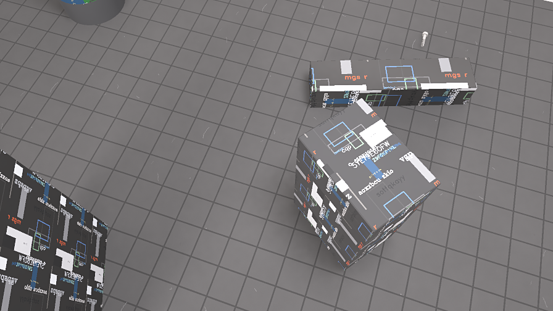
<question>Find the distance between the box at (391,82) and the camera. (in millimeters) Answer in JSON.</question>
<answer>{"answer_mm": 498}</answer>
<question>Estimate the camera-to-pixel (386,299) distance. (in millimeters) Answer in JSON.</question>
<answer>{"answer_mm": 427}</answer>
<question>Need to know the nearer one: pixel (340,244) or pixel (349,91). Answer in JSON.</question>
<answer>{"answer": "pixel (340,244)"}</answer>
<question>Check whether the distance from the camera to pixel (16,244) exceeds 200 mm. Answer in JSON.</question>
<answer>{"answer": true}</answer>
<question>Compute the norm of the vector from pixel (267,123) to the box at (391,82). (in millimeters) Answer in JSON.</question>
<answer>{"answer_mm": 161}</answer>
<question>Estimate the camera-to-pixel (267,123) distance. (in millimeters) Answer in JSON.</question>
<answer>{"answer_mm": 521}</answer>
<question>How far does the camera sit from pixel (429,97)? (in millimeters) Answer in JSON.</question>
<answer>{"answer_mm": 510}</answer>
